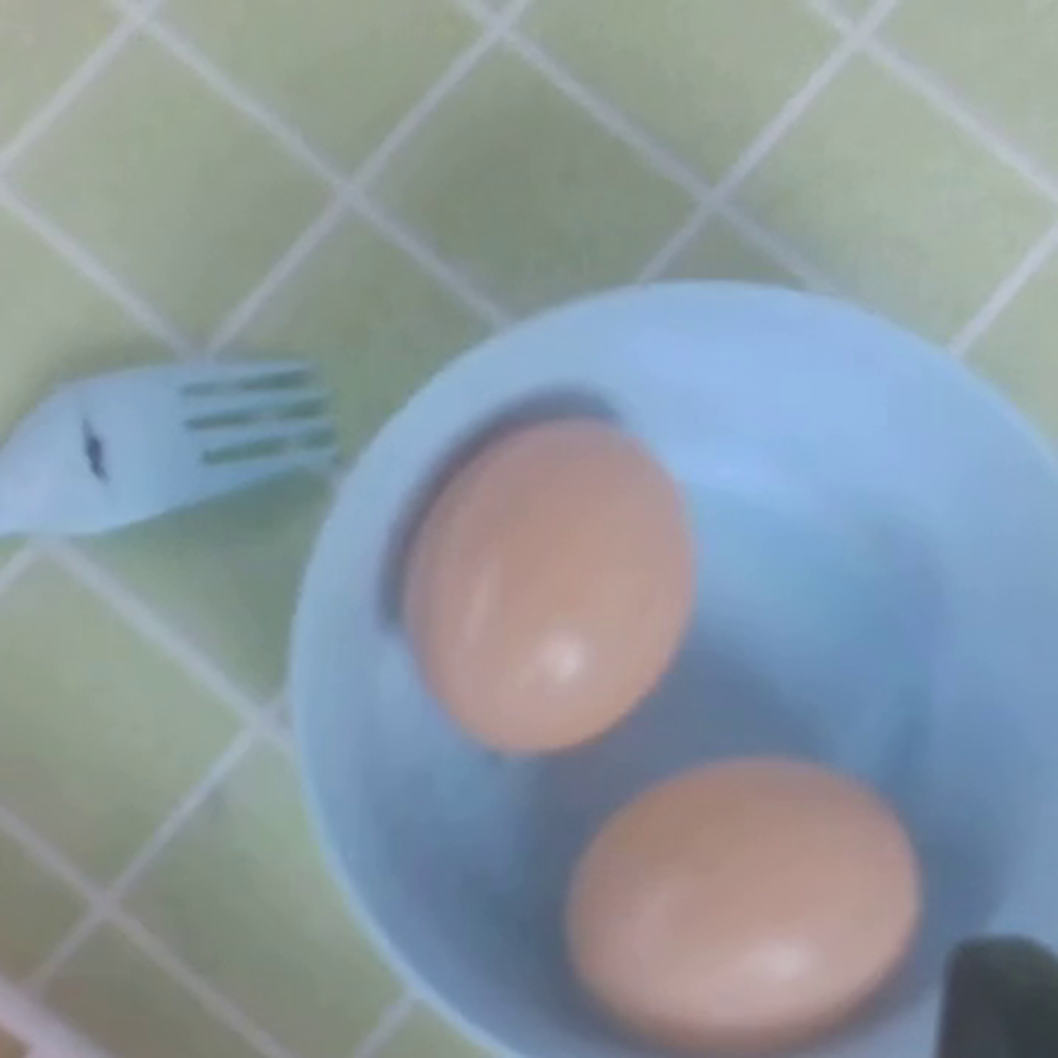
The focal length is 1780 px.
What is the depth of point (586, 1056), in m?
0.26
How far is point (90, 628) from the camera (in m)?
0.31
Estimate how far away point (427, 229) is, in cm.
32.2
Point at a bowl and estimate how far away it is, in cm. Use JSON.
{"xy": [917, 628], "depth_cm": 29.4}
